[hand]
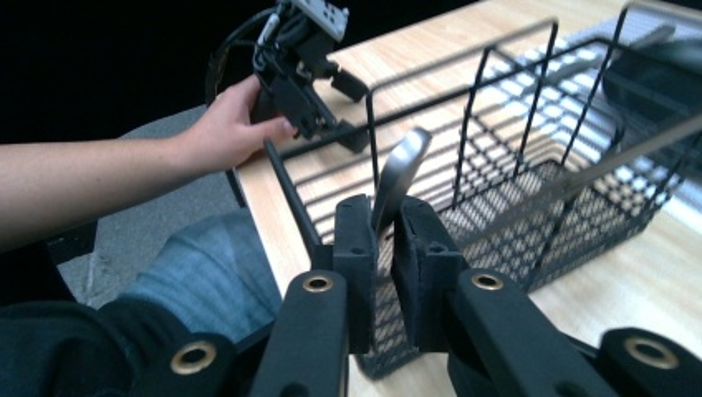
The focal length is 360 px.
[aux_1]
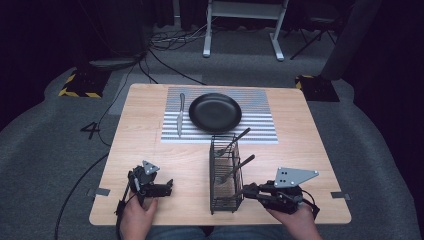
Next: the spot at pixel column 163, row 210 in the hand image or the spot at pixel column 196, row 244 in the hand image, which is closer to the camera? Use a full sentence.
Between the spot at pixel column 196, row 244 in the hand image and the spot at pixel column 163, row 210 in the hand image, the nearer to the camera turns out to be the spot at pixel column 196, row 244 in the hand image.
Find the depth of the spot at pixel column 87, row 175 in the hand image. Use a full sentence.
The spot at pixel column 87, row 175 in the hand image has a depth from the camera of 32.9 centimeters.
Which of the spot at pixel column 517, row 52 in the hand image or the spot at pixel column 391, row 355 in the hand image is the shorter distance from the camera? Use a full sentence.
Of the spot at pixel column 517, row 52 in the hand image and the spot at pixel column 391, row 355 in the hand image, nearest the camera position is the spot at pixel column 391, row 355 in the hand image.
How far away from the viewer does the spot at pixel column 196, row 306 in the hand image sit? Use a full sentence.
In camera coordinates, the spot at pixel column 196, row 306 in the hand image has a depth of 34.8 centimeters.
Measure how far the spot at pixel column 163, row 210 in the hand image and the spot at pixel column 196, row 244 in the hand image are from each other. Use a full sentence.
The distance separating the spot at pixel column 163, row 210 in the hand image and the spot at pixel column 196, row 244 in the hand image is roughly 105.2 centimeters.
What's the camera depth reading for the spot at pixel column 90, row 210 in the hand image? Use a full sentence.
The distance between the camera and the spot at pixel column 90, row 210 in the hand image comes out to 34.2 centimeters.
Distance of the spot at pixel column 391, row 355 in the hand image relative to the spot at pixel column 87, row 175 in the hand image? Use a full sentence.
Taking depth into account, the spot at pixel column 87, row 175 in the hand image and the spot at pixel column 391, row 355 in the hand image are 31.3 centimeters apart.
